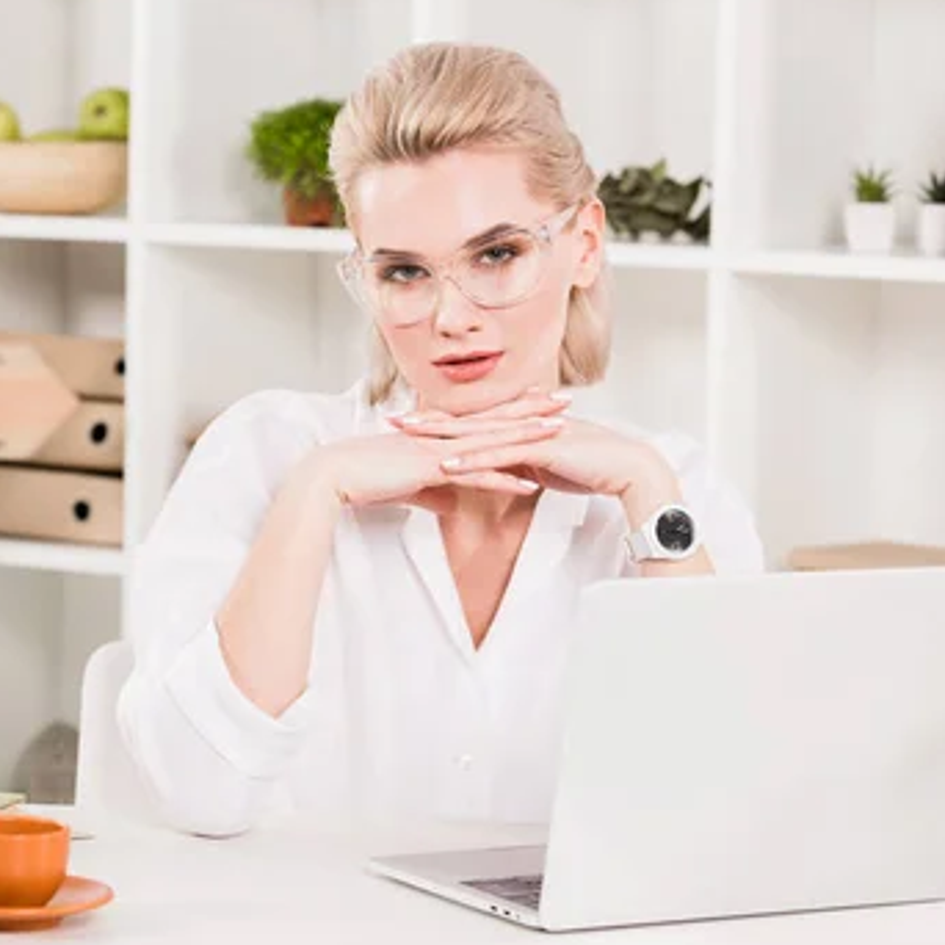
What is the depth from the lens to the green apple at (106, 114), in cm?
387.3
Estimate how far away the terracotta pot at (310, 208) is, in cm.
369.3
